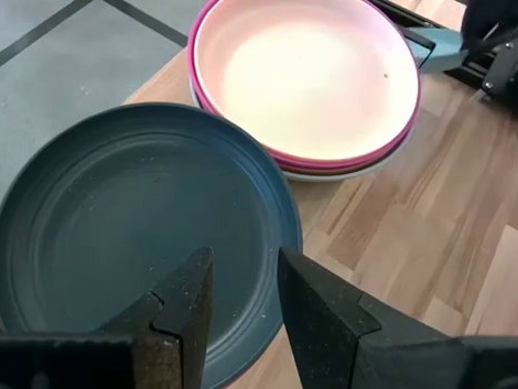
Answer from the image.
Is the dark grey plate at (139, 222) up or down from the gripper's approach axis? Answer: It's down in the gripper's frame.
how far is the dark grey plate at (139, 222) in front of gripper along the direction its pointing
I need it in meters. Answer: Roughly 0.131 m.
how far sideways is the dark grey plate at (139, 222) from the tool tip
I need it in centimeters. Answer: 6.4 cm left, approximately.
